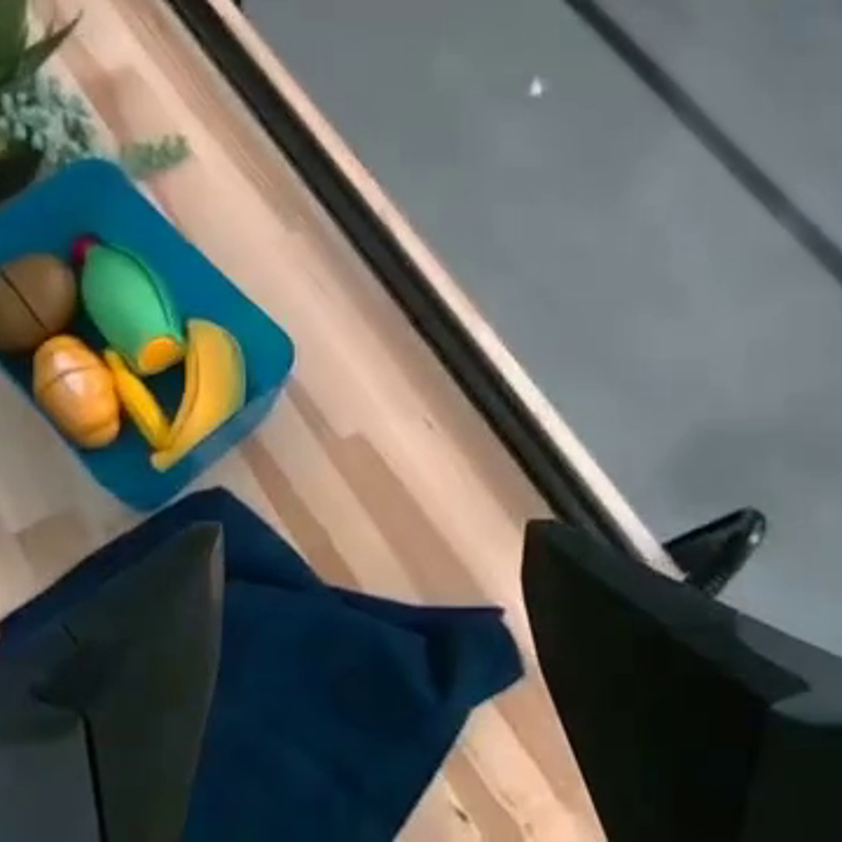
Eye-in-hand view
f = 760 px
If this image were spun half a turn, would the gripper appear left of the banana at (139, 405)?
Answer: Yes.
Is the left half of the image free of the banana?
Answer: No.
